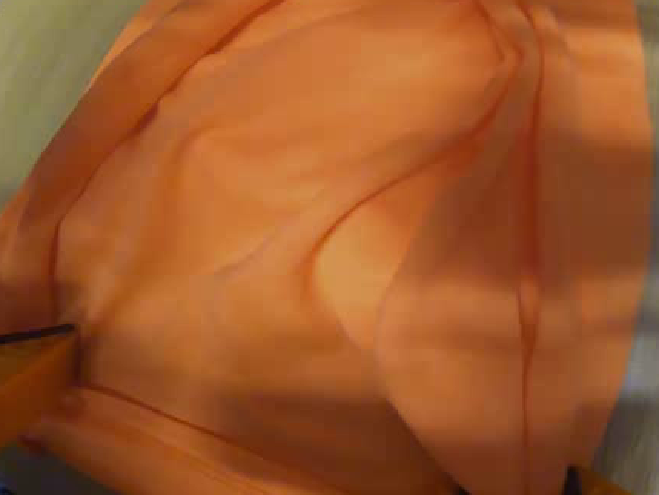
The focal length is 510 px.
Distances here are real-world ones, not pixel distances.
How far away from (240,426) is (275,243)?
0.222 feet

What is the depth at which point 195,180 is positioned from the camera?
0.172 m

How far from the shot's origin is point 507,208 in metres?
0.126

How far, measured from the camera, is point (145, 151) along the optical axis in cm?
18.2

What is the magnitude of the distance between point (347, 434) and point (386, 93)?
0.389 ft

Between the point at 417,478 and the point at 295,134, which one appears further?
the point at 295,134

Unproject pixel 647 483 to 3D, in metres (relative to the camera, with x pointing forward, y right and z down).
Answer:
(0.099, 0.082, 0.076)

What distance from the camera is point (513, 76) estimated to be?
0.430 feet

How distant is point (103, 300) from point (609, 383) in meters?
0.182

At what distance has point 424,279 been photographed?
13.0 centimetres

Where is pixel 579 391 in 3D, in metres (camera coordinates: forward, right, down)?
(0.112, 0.064, 0.044)

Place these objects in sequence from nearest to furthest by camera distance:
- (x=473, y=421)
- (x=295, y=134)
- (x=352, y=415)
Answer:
(x=473, y=421) → (x=352, y=415) → (x=295, y=134)

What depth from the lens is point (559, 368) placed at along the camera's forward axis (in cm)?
11.2

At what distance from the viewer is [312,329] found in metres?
0.146

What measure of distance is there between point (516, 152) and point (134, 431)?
0.177 meters

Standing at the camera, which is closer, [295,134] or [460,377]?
[460,377]

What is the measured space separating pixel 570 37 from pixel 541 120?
0.040m

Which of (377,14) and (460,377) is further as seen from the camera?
(377,14)

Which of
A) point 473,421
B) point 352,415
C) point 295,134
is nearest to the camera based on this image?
point 473,421

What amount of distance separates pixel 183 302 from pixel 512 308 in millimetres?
111

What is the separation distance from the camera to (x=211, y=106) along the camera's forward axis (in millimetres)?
171

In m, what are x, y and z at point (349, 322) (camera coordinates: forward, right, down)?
(0.141, 0.005, 0.024)

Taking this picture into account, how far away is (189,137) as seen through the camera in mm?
174
